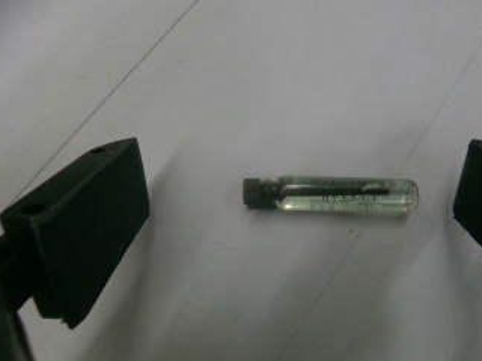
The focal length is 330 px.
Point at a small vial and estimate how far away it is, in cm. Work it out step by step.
Position in the image: (297, 193)
Edge pixels: (242, 190), (417, 197)
Size in the image = √((417 - 242)² + (197 - 190)²) = 175 px
Physical size ≈ 5.3 cm
Depth = focal length · physical size / size in the image = 330 · 5.3 / 175 = 10.0 cm
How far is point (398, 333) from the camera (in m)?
0.097
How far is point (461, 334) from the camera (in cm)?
9.8
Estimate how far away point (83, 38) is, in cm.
11.2
